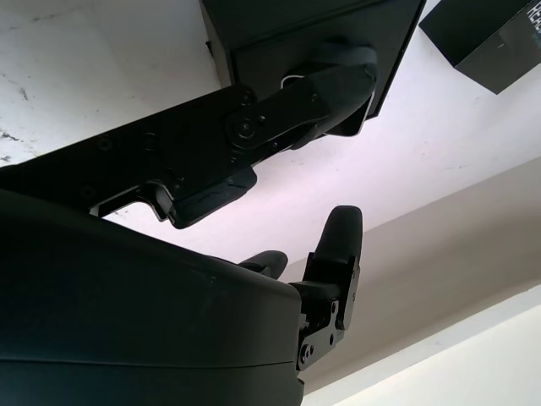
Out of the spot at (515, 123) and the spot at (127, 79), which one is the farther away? the spot at (515, 123)
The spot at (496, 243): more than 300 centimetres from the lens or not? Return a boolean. false
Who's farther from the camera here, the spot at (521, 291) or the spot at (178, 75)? the spot at (521, 291)
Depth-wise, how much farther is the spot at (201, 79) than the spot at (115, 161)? 9.9 centimetres
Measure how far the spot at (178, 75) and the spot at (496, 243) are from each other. 124.9 centimetres
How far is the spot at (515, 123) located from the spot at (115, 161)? 59.8 centimetres
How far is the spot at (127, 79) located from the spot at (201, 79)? 3.6 centimetres
